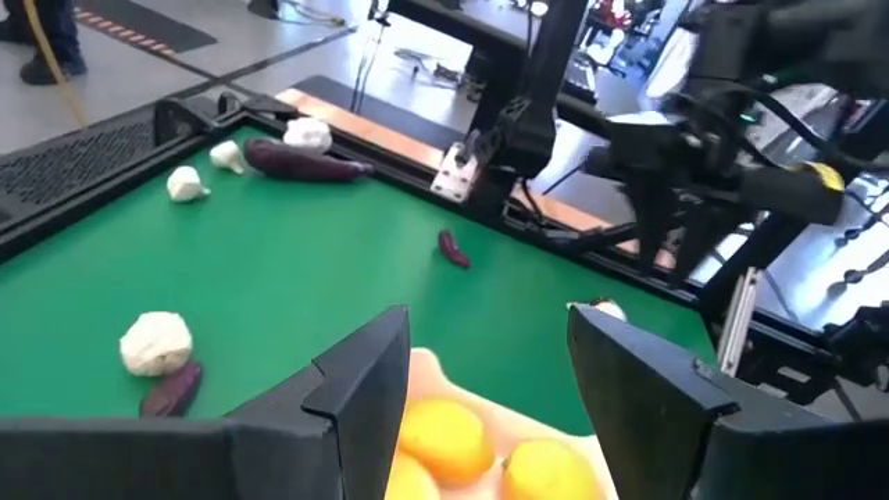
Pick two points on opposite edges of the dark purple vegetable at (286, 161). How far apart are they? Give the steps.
Real size ≈ 14.0 cm
Edge pixels: (244, 151), (354, 179)
Apparent size = sqrt((354 - 244)^2 + (179 - 151)^2) = 114 px
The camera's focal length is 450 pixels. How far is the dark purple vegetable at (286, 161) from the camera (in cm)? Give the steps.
Distance = focal length * real size / apparent size = 450 * 14.0 / 114 = 55.3 cm
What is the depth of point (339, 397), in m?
0.063
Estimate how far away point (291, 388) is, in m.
0.066
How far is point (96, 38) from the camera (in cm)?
256.0
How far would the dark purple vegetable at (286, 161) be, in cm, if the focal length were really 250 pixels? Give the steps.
Distance = focal length * real size / apparent size = 250 * 14.0 / 114 = 30.7 cm
